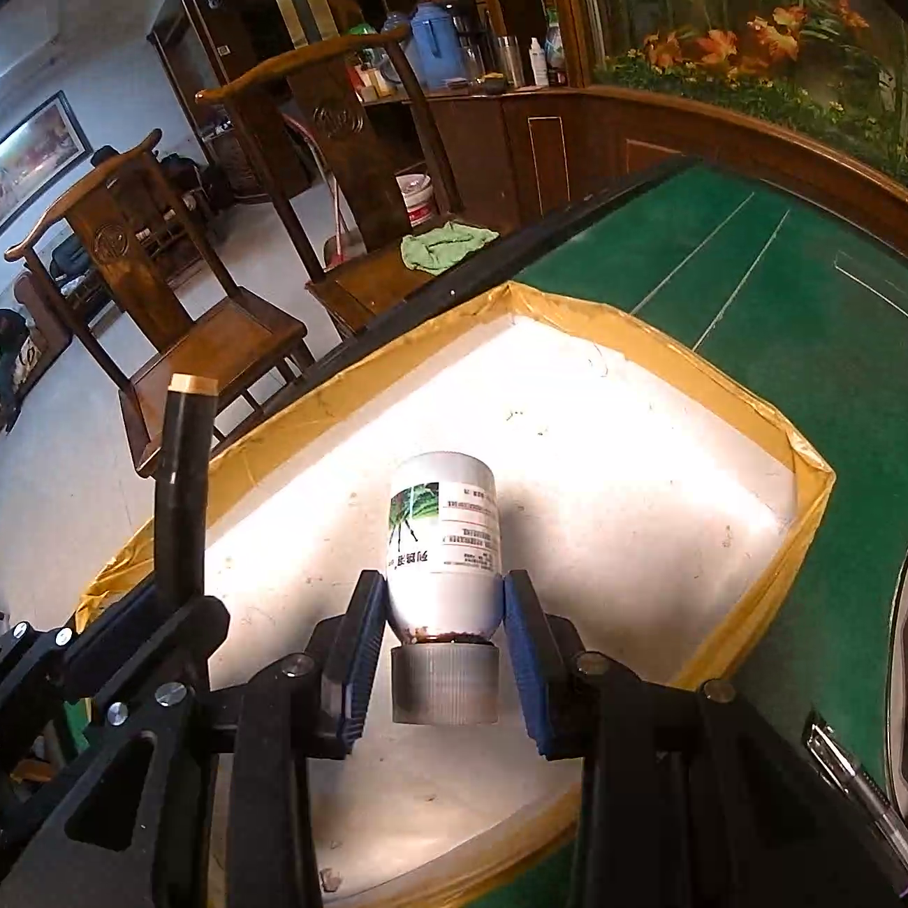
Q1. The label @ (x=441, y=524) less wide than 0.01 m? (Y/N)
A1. N

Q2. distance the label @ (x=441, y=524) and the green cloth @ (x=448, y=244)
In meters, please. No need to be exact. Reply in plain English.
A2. It's about 0.82 m.

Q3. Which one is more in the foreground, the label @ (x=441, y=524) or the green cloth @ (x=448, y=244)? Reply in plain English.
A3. The label is closer.

